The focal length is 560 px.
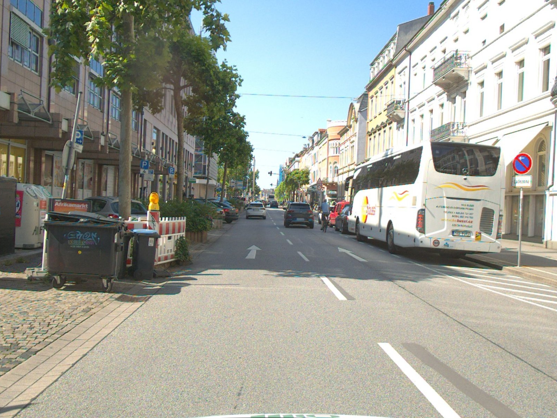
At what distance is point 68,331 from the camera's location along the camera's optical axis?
6629 mm

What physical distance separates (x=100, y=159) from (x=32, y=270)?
24607mm

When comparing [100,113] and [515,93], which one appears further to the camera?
[100,113]

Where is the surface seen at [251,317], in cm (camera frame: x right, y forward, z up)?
(-37, 758, -140)

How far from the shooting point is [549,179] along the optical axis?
24608 mm

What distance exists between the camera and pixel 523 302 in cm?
995

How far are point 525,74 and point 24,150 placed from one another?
24.3 meters

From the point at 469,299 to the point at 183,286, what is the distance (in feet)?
16.4

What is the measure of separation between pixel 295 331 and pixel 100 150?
23.5 m

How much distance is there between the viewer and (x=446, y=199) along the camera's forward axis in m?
16.3

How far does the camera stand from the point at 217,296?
928cm

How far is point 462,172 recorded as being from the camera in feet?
53.4

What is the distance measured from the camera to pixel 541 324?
7.83 meters

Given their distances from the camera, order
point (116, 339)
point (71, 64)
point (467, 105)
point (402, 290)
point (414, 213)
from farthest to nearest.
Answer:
point (467, 105)
point (414, 213)
point (71, 64)
point (402, 290)
point (116, 339)

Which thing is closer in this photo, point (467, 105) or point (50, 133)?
point (50, 133)

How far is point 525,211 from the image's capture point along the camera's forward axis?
27.2 metres

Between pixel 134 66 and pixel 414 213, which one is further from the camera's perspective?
pixel 414 213

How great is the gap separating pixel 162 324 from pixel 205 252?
10169 millimetres

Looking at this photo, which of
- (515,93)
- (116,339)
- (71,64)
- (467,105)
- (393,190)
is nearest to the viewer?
(116,339)

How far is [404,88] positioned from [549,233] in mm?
28338

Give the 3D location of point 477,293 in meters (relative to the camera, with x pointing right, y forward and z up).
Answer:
(3.68, 10.47, -1.49)

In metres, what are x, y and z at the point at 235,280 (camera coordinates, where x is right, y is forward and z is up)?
(-0.85, 11.00, -1.33)

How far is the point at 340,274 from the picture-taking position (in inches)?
480
